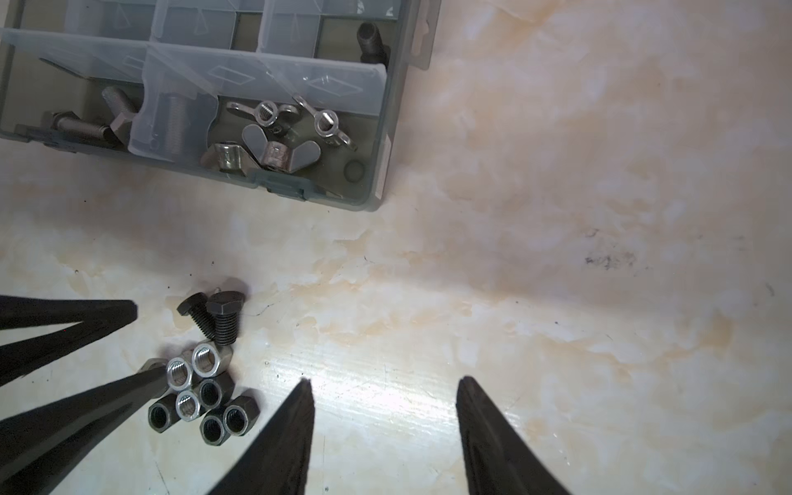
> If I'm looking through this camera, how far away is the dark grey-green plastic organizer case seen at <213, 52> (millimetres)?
155
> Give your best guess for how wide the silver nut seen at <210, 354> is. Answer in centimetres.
3
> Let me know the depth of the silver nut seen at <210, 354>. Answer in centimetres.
21
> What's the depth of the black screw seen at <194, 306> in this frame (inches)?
8
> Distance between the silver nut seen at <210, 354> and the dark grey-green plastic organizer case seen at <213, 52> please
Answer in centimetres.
19
